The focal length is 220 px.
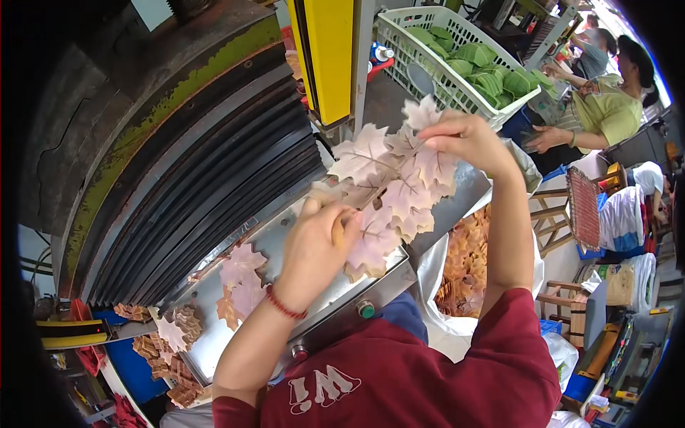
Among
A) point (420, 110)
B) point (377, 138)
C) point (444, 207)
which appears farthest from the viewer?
point (444, 207)

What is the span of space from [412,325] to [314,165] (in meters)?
0.376

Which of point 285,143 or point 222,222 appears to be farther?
point 222,222

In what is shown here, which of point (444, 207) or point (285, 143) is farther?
point (444, 207)

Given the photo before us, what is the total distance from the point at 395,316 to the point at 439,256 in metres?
0.201

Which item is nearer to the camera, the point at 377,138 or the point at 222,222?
the point at 377,138

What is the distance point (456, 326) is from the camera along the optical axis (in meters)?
0.517

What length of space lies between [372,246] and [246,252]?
219 mm

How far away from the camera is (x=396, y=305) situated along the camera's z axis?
458mm

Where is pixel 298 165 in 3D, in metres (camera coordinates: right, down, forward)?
(-0.085, -0.081, 0.319)

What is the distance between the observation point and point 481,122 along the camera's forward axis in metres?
0.219

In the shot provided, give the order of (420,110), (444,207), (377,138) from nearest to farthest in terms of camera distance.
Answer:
1. (377,138)
2. (420,110)
3. (444,207)

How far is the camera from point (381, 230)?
0.312 m

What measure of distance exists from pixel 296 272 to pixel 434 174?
9.65 inches

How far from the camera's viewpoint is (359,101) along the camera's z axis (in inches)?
7.09

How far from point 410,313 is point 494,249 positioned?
0.870 ft

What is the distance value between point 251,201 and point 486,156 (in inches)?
13.07

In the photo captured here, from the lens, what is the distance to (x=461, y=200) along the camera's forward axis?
38.4 centimetres

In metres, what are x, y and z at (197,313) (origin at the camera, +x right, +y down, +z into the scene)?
(-0.318, 0.190, 0.327)

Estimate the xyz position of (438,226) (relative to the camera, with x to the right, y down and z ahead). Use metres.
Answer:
(0.150, 0.013, 0.373)

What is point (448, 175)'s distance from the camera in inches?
12.86

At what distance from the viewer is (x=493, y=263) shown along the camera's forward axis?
0.916ft

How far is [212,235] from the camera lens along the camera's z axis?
29.8cm
